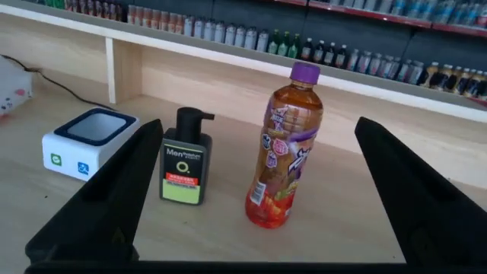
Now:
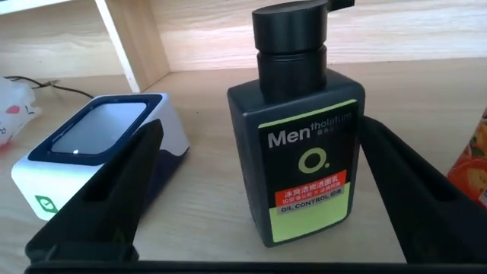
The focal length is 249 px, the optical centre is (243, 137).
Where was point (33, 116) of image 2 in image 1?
[28, 98]
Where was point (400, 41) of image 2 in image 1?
hidden
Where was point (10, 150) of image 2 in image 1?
[9, 119]
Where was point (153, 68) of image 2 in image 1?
[129, 89]
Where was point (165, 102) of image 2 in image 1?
[137, 122]
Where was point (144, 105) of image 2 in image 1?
[124, 121]
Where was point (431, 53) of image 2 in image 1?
hidden
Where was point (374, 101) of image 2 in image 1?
[255, 153]
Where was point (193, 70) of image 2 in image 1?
[158, 98]
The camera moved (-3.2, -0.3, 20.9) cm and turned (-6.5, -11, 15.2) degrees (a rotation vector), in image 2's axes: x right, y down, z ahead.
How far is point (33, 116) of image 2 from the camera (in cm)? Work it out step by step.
In image 1: (28, 98)
Lens distortion: small
With the camera's turn undone = (28, 98) rotated by (6.5, 11, -15.2) degrees = (93, 121)
Disparity in x = 93 - 33 = 60 px
Pixels from centre = 93 - 243 = -150 px
Depth = (focal length * move right - pixels from centre * move ahead) / disparity = (249 * (-3.2) - (-150) * 20.9) / 60 = (-796.8 - (-3135)) / 60 = 2338.2 / 60 = 39.0 cm
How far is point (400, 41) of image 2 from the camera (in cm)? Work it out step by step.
In image 1: hidden, so can't triangulate
Depth: about 35.4 cm
